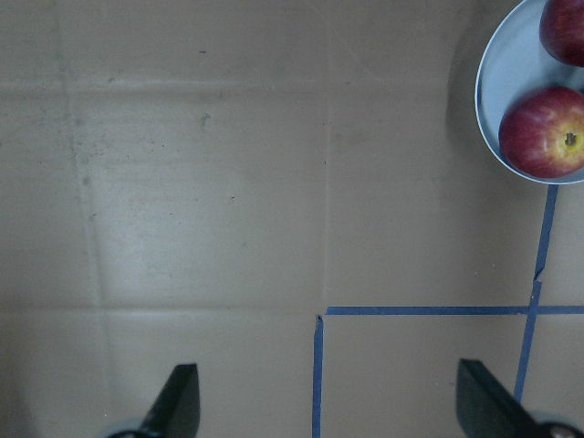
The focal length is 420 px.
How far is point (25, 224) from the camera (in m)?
0.436
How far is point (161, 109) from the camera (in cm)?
40.6
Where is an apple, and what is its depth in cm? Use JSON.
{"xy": [542, 123], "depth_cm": 34.8}
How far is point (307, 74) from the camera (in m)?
0.398
